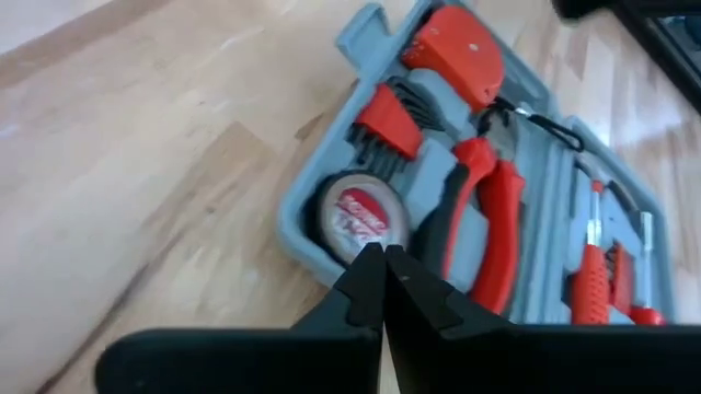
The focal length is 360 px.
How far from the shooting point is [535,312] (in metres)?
0.177

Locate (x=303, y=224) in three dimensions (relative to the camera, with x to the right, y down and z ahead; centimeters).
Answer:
(-1.9, 1.0, 13.9)

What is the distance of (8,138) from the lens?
0.110m

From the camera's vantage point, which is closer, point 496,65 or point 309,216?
point 309,216

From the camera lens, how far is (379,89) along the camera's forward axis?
7.03 inches

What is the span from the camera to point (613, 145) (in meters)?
0.339

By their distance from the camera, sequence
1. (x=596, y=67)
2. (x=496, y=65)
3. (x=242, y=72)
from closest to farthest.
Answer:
(x=242, y=72), (x=496, y=65), (x=596, y=67)

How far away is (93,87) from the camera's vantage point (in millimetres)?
127

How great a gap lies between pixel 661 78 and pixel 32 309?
68.8 cm

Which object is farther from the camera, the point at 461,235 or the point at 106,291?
the point at 461,235

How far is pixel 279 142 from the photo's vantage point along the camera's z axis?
15.8 centimetres

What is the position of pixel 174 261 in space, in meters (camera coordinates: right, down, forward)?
(-0.061, 0.021, 0.121)

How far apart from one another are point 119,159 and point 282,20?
4.26 inches

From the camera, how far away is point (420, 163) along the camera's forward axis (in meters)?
0.173

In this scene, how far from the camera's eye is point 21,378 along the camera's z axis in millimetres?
94

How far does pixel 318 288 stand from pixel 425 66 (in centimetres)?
13.7

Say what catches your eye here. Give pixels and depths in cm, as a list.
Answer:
- round tape measure (358, 215): 14.8 cm

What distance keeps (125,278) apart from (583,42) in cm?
47.6
